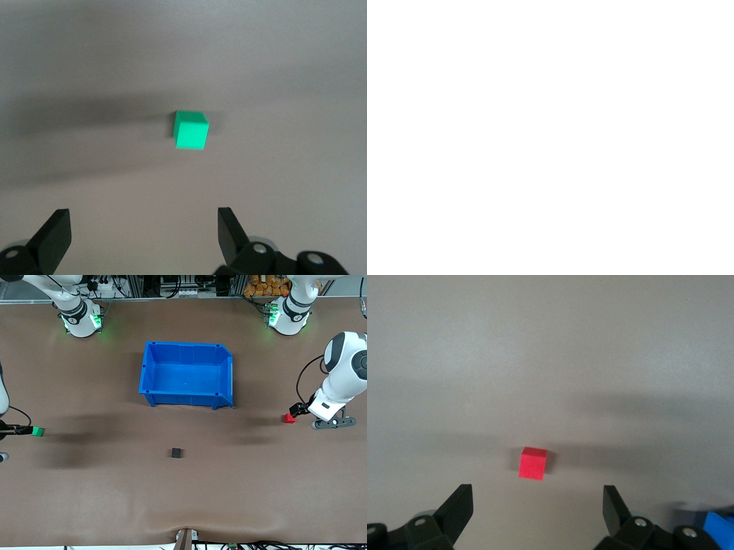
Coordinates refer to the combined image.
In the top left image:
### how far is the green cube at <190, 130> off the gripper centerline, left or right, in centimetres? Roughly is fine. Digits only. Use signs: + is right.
+5

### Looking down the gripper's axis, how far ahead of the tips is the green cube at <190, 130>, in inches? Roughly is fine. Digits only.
6

